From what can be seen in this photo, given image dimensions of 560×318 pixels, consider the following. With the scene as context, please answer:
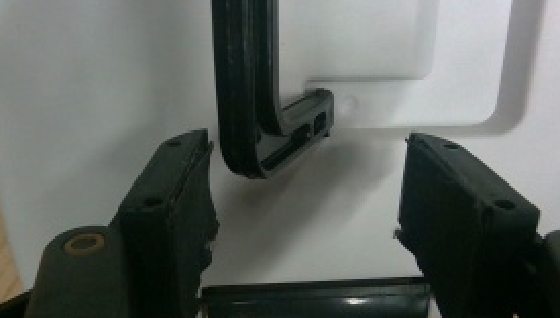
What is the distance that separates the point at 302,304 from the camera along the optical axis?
0.14m

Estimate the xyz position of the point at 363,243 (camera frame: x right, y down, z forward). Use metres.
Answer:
(0.025, 0.026, 0.136)

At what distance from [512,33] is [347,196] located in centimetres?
6.3

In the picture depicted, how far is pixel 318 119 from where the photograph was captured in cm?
11.0

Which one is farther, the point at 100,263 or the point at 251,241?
the point at 251,241

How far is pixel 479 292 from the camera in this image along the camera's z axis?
76mm

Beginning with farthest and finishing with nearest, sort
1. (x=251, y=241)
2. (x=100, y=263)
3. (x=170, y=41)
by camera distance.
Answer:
(x=251, y=241), (x=170, y=41), (x=100, y=263)

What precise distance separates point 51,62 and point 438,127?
10.6 centimetres

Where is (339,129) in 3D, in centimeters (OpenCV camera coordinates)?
(1.6, -0.8, 12.4)

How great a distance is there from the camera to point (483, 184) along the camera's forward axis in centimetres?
7.8

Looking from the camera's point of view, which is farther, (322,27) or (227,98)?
(322,27)

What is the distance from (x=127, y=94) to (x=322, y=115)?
0.05m

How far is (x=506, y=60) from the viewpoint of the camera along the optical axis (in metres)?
0.12

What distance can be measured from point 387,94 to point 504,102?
3.3cm

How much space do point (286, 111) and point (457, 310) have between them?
0.05 m

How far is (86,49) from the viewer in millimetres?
110

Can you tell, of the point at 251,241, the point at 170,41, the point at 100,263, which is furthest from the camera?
the point at 251,241

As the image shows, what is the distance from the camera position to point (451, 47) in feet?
0.39

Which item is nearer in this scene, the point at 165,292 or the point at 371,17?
the point at 165,292

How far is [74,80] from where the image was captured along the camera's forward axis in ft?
0.37

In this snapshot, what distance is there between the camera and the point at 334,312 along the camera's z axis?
0.14m

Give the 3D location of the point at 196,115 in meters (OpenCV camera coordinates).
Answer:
(-0.023, -0.012, 0.118)
